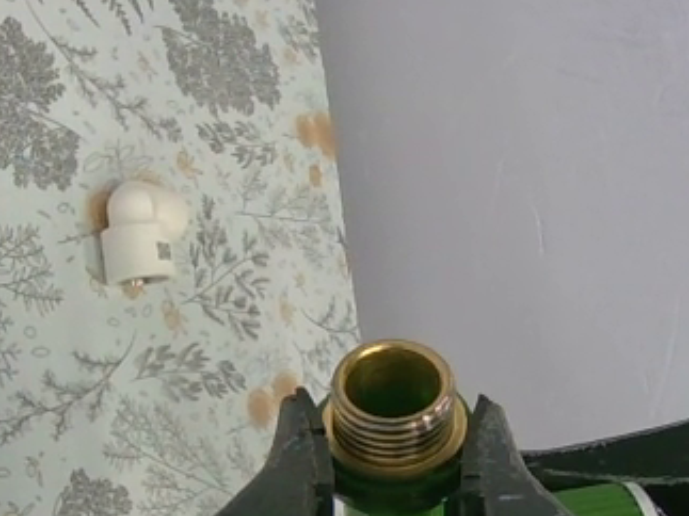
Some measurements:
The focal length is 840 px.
point (346, 33) camera depth - 0.848 m.
farther object (point (393, 94) | point (306, 271)) - Point (393, 94).
less depth (point (148, 218) vs point (521, 65)) - Point (148, 218).
point (513, 218) depth value - 0.764 m.
point (540, 431) camera distance - 0.738 m.
dist point (521, 65) to point (346, 33) - 0.183 m.
